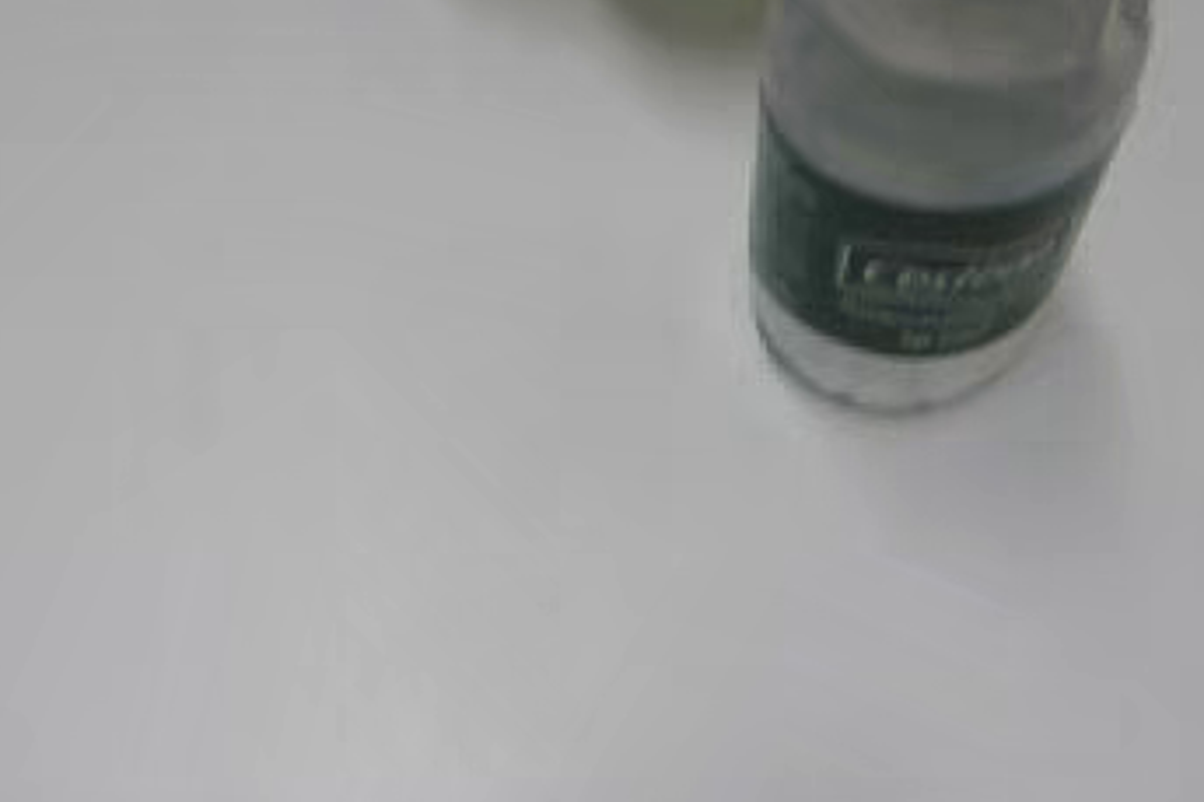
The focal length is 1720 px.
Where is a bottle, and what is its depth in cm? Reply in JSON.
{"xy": [960, 22], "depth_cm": 25.2}
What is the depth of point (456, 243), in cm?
37.5
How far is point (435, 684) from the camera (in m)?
0.34
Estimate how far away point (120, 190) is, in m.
0.38
